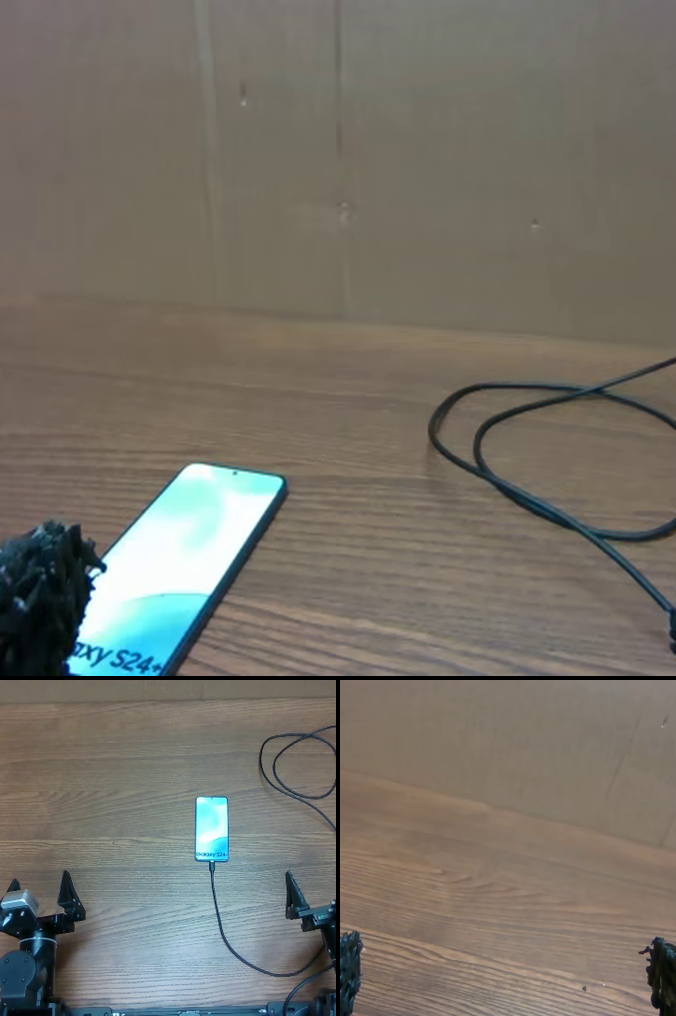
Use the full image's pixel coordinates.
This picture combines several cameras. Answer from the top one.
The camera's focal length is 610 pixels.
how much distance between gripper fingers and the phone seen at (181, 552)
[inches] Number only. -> 11.4
